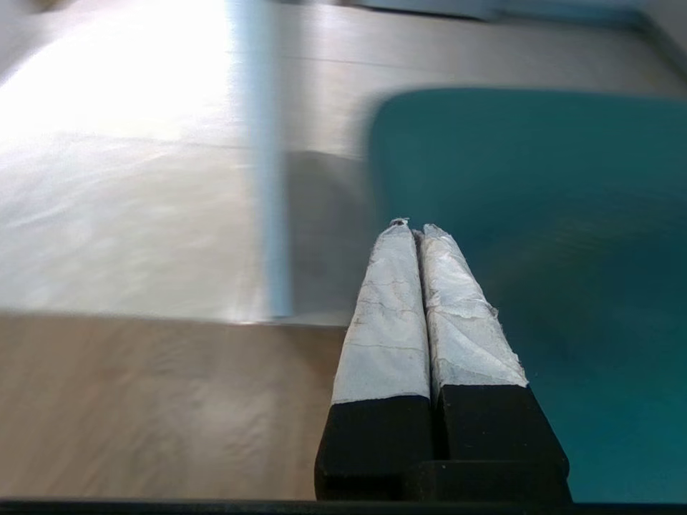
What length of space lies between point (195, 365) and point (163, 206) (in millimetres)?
478

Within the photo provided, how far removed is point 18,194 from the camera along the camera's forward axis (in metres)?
1.209

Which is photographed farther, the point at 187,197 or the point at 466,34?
the point at 466,34

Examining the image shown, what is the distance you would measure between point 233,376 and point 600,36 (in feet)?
7.397

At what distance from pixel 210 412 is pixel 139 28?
5.342 feet

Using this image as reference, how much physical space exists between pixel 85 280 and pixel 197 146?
0.525 metres

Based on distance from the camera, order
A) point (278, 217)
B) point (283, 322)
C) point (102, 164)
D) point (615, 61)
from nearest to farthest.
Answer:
point (278, 217)
point (283, 322)
point (102, 164)
point (615, 61)

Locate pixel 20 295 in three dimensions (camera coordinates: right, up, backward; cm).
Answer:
(-67.3, -7.9, -100.8)

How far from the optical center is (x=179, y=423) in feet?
2.766

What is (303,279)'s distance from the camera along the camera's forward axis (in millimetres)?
1074

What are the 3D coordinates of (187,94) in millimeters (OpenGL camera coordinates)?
(-510, 538, -1569)

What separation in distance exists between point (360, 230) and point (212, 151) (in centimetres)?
51.9

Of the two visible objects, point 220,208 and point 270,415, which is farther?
point 220,208

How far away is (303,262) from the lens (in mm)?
1107

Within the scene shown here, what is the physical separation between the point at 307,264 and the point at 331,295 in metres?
0.107

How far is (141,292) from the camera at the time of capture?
40.48 inches

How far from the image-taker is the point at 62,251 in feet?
3.588

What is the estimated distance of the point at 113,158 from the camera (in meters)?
1.326

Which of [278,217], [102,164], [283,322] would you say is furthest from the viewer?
[102,164]

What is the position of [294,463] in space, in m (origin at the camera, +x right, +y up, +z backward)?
(-0.084, -0.358, -0.804)

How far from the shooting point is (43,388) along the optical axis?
2.877ft

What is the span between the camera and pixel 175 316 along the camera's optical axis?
3.250 feet

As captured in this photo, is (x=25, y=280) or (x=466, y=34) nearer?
(x=25, y=280)
